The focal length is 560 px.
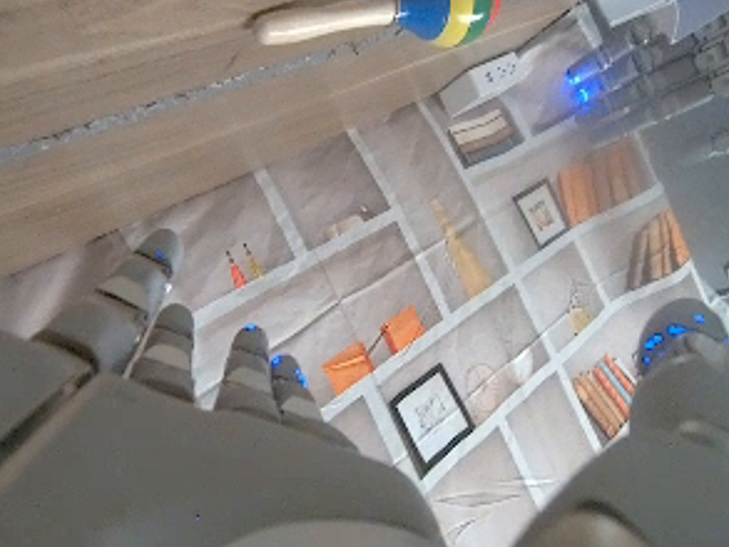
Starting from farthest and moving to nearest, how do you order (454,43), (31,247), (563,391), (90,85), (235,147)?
1. (563,391)
2. (235,147)
3. (31,247)
4. (454,43)
5. (90,85)

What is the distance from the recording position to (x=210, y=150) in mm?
504

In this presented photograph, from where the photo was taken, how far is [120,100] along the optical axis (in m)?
0.32

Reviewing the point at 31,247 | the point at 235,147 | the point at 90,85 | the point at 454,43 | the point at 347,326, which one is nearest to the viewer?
the point at 90,85

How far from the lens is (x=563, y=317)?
2.983 ft

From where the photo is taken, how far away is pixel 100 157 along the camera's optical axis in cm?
37.8

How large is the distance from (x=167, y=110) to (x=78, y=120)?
0.07 m

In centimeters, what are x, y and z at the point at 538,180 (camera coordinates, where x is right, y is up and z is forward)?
(29.1, 14.6, 96.4)

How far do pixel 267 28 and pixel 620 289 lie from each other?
0.87m

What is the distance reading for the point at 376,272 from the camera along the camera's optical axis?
731 millimetres

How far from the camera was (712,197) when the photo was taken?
6.393 ft

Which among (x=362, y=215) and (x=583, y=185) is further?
(x=583, y=185)

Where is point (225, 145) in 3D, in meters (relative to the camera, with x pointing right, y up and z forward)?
(-0.132, 0.111, 0.515)

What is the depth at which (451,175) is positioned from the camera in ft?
2.81

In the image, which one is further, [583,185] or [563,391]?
[583,185]

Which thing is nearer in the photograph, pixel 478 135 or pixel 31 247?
pixel 31 247

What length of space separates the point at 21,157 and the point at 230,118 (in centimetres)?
17.4

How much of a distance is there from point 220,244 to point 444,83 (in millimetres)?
426

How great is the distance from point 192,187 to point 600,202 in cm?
76.7

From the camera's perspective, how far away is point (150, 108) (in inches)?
13.62

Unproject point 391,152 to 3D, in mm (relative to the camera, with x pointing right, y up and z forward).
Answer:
(36, 159, 799)

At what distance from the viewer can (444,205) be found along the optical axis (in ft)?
2.72

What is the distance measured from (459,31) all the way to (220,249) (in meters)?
0.35
